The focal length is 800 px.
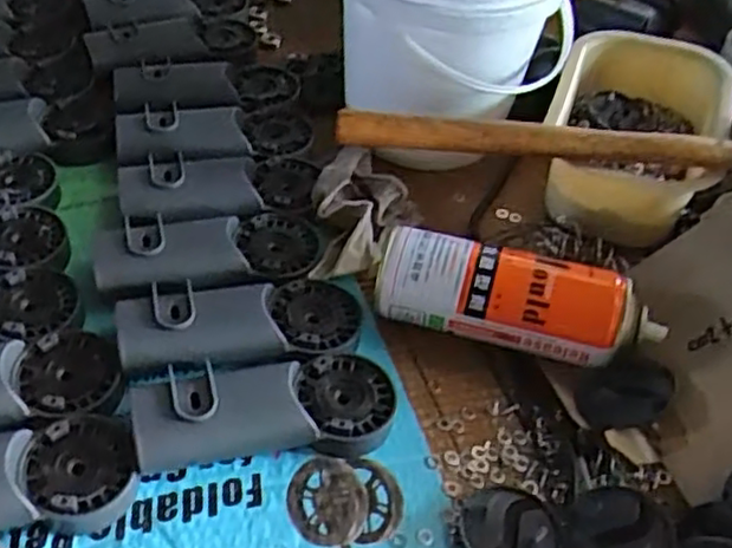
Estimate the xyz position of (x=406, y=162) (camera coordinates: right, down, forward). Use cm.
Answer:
(3.4, -9.6, 68.8)

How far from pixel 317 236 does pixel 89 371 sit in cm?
19.7

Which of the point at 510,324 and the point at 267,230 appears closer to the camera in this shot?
the point at 510,324

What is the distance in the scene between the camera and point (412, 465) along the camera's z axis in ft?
1.642

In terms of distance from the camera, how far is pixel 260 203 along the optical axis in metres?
0.612

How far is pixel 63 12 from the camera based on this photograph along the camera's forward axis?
2.514 feet

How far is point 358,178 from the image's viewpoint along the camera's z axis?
0.638m

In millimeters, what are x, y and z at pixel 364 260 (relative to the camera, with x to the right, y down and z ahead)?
(-1, -10, 609)

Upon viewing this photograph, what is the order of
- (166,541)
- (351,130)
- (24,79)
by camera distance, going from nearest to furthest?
(166,541)
(351,130)
(24,79)

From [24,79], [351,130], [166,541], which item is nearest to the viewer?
[166,541]

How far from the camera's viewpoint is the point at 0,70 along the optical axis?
0.668 meters

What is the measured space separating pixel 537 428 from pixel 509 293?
9.0 cm

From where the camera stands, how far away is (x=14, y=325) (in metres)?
0.505

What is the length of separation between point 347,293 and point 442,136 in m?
0.133

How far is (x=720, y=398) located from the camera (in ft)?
1.652

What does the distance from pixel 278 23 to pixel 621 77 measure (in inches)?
13.87

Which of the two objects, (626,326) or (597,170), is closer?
(626,326)

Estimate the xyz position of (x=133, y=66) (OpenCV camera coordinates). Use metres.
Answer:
(-0.208, -0.185, 0.698)

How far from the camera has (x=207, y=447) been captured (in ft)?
1.519

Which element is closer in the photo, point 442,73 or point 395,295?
point 395,295

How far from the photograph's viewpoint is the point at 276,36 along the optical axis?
0.807 metres

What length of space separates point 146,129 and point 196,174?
7.1 centimetres

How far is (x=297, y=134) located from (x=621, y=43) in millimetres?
290
